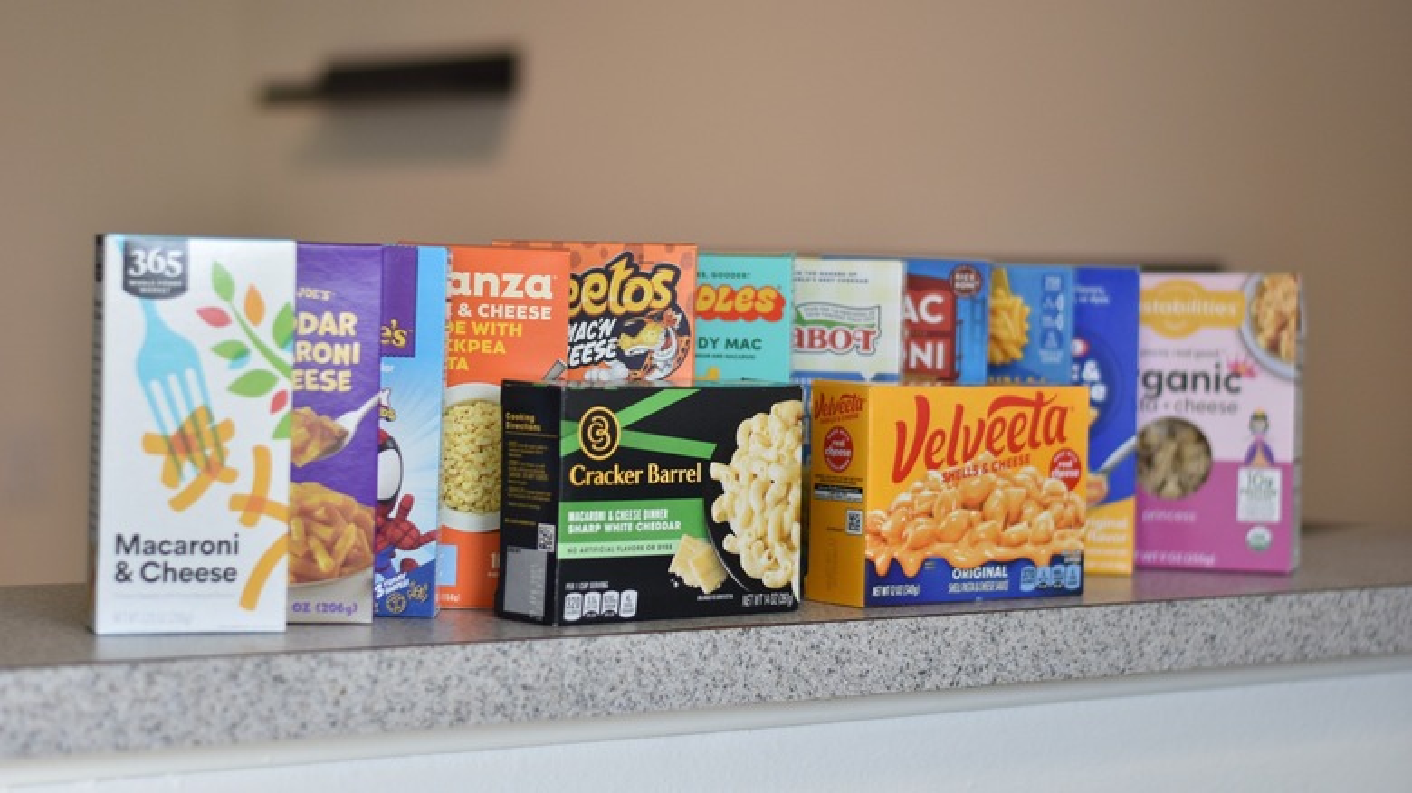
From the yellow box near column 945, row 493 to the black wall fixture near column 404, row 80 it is 1.51 metres.
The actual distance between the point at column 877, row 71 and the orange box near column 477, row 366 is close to 0.94 metres.
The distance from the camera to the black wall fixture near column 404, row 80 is 2.62 metres.
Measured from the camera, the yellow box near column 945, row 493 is 1.22 metres away.
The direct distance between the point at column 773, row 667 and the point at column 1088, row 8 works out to 0.88 metres.
